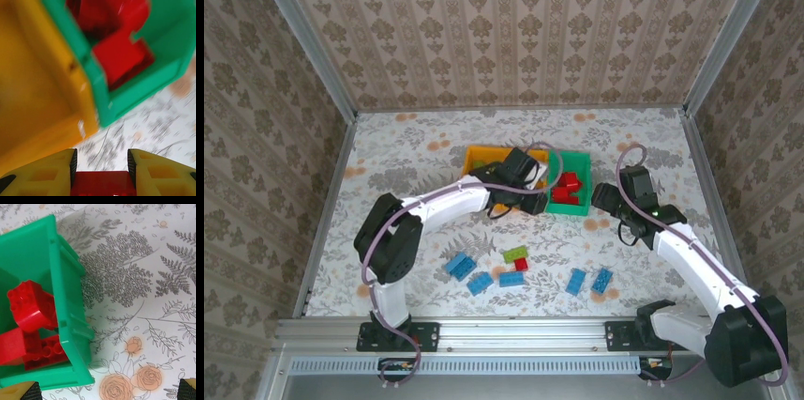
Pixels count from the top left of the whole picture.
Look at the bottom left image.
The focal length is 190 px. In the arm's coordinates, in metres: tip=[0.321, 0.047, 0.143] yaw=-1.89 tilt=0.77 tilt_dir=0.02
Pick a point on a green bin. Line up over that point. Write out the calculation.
Green bin: at (66, 301)
Where the gripper would land: (144, 378)
Gap right in the image ≈ -0.057 m
Gap up in the image ≈ 0.072 m
Image right, in the arm's axes = (cos(yaw), sin(yaw)) = (cos(-1.89), sin(-1.89)) = (-0.314, -0.949)
Image up, in the arm's axes = (-sin(yaw), cos(yaw)) = (0.949, -0.314)
Move = gap right × image right + gap up × image up = -0.057 × (-0.314, -0.949) + 0.072 × (0.949, -0.314) = (0.086, 0.031) m
New position = tip + move = (0.321, 0.047) + (0.086, 0.031) = (0.407, 0.078) m
Length of the move = √(0.086² + 0.031²) = 0.091 m
Lined up before moving (within 0.02 m)? 0.091 ≥ 0.02, so no
